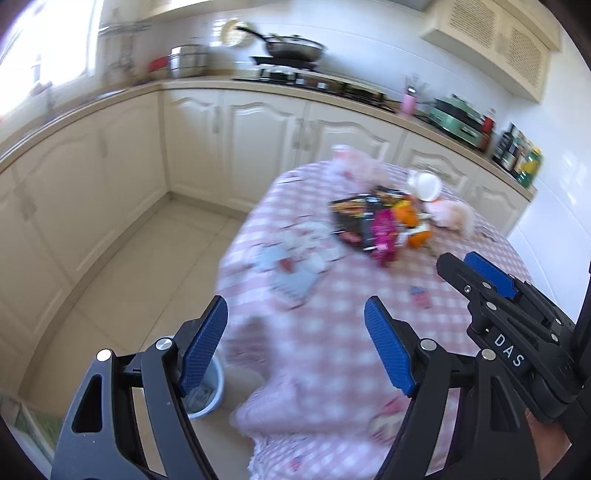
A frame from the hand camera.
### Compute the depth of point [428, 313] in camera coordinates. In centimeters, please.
The range from the camera to point [428, 313] is 20.7cm.

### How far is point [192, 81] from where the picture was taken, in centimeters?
The estimated depth of point [192, 81] from the camera is 83.0cm.

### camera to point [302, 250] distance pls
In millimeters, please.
In this image, the depth of point [302, 250] is roughly 247mm.

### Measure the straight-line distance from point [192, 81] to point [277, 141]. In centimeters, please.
Between point [192, 81] and point [277, 141], the distance is 55.0cm.

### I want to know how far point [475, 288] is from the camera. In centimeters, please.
The z-distance from the camera to point [475, 288] is 11.2cm.

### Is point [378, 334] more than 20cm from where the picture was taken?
no

